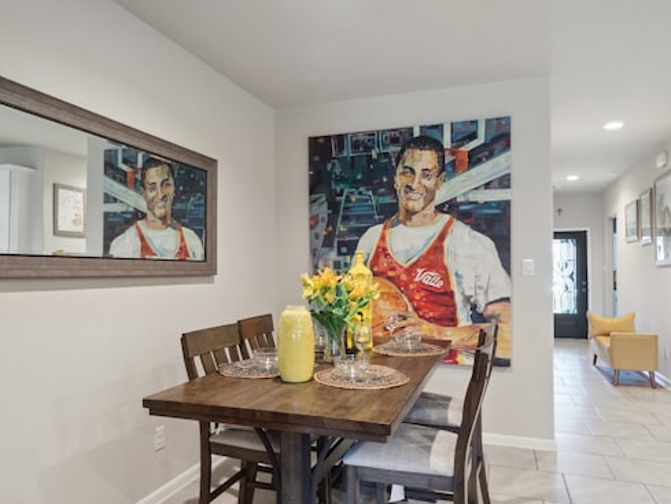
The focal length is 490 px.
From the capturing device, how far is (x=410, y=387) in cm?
178

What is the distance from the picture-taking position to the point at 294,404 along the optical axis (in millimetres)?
1550

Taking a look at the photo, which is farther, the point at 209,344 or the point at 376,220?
the point at 376,220

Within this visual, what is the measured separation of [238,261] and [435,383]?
167cm

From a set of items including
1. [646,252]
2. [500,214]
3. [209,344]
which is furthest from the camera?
[646,252]

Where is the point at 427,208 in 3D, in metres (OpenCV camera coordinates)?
(0.66, -0.32, 3.59)

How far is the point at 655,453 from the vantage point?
328 cm

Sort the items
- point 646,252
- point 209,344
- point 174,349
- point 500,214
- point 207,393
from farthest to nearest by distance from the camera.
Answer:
point 646,252
point 500,214
point 174,349
point 209,344
point 207,393

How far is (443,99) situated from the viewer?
11.9 feet

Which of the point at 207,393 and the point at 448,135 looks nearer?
the point at 207,393

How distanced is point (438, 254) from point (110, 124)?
90.3 inches

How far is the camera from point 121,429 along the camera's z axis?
2317 millimetres

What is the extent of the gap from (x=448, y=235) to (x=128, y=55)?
7.58 feet

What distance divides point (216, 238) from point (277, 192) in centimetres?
103

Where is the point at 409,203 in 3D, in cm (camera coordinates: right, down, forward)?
(54, -35, 363)

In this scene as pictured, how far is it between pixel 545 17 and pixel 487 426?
2.58 metres

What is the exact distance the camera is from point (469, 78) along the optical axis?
135 inches

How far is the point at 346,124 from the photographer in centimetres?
385

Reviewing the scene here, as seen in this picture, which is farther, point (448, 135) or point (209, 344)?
point (448, 135)

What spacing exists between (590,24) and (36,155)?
2.76 meters

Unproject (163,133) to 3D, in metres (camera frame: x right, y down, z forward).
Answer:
(-0.95, -0.65, 2.69)

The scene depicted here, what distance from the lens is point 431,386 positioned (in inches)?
140

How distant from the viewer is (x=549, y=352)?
3361 mm
